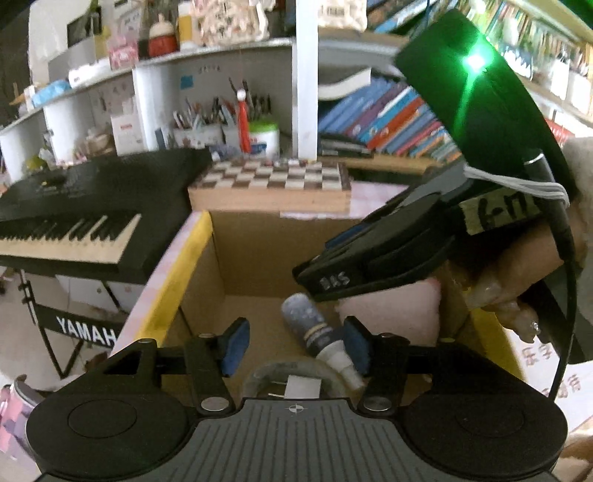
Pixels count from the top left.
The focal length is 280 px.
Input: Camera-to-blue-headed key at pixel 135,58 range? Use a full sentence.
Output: This image doesn't seem to have a blue-headed key in it.
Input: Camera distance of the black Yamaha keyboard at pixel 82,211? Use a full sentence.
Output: The distance between the lens and the black Yamaha keyboard at pixel 82,211 is 0.446 meters.
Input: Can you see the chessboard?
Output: Yes.
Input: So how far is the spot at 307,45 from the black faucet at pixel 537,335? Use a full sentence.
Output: This image doesn't seem to have a black faucet in it.
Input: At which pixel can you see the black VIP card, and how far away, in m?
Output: I don't see a black VIP card.
